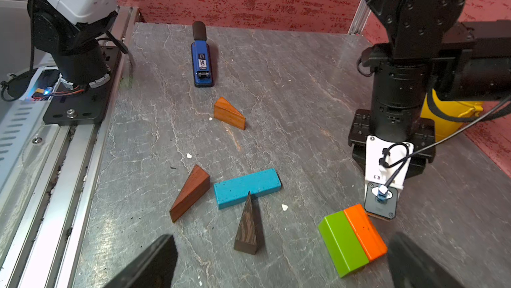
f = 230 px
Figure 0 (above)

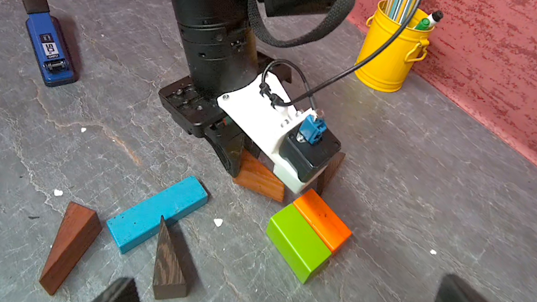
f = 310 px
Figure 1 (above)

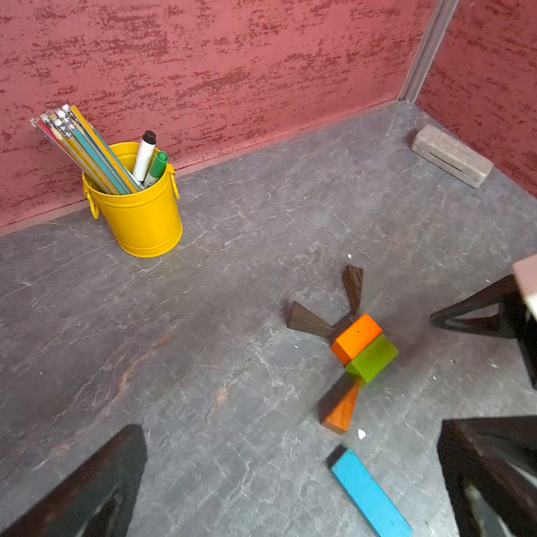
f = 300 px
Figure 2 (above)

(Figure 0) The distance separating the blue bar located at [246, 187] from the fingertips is 0.22 metres.
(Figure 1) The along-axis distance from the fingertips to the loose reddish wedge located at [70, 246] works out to 0.12 metres.
